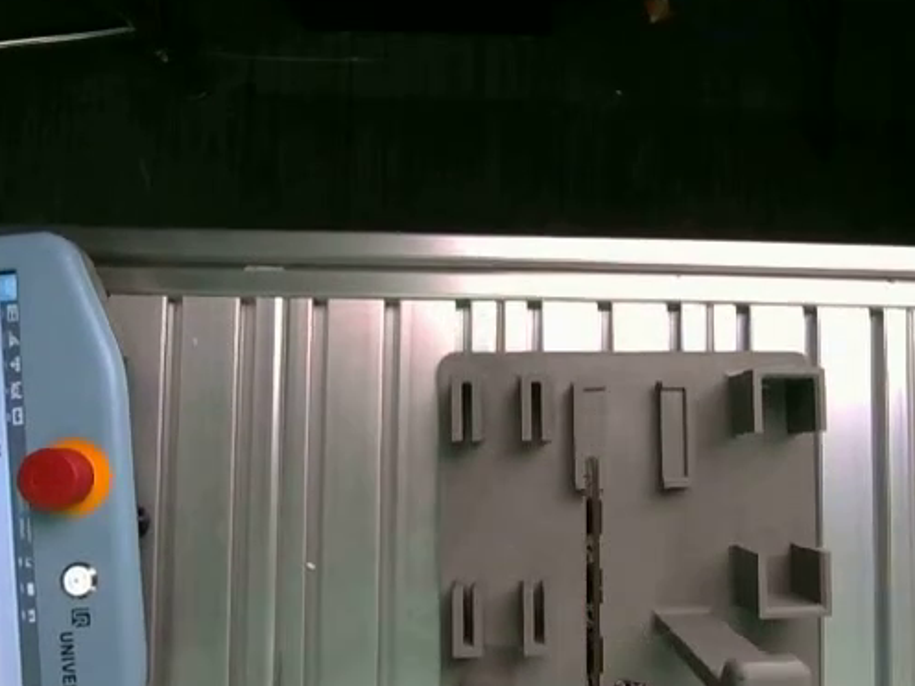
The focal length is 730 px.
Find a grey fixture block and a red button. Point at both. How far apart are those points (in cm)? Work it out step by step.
Grey fixture block: pixel (700, 524), depth ≈ 40.1 cm
Red button: pixel (59, 476), depth ≈ 33.0 cm
Gap in the image plane ≈ 30.7 cm
Depth gap = 40.1 - 33.0 = 7.1 cm
Distance = √(gap in the image plane² + depth gap²) = √(30.7² + 7.1²) = 31.5 cm
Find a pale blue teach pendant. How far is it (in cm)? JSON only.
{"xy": [37, 561], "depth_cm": 34.8}
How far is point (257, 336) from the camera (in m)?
0.40
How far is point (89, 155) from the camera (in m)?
1.17
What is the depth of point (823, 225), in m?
1.24
